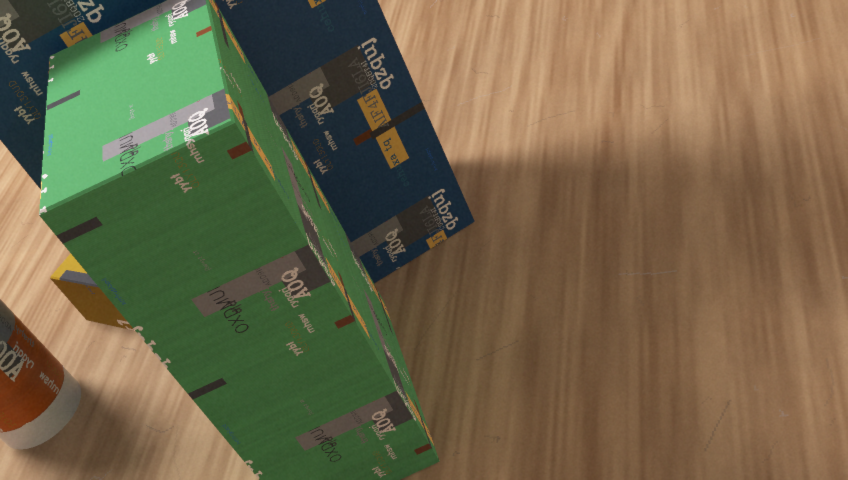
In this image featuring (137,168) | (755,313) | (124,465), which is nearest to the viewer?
(137,168)

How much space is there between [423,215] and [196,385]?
6.59 inches

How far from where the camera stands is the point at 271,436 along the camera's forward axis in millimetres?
368

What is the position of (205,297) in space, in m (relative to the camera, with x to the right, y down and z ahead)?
(-0.070, 0.018, 0.322)

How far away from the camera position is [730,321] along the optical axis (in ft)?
1.313

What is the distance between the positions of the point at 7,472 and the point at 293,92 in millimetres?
236

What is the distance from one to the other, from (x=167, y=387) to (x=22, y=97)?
171 mm

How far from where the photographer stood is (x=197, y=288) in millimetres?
319

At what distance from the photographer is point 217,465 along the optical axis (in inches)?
17.37

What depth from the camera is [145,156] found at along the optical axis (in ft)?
0.950

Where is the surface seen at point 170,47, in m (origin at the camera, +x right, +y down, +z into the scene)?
(-0.084, -0.064, 0.334)

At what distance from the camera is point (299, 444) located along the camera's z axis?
14.72 inches

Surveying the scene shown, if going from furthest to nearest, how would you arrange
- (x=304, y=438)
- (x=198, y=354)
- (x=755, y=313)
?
(x=755, y=313)
(x=304, y=438)
(x=198, y=354)

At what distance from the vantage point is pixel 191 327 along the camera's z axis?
0.328 meters

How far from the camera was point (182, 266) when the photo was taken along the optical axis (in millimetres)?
312

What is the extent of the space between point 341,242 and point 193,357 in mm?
97

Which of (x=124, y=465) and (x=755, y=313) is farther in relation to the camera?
(x=124, y=465)

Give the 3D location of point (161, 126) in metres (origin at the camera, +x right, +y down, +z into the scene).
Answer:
(-0.078, -0.034, 0.299)

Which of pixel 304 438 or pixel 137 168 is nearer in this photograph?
pixel 137 168

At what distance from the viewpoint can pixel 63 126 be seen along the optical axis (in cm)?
32.1

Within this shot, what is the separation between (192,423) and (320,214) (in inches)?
5.49

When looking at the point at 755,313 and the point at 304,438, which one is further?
the point at 755,313

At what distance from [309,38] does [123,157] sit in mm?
134
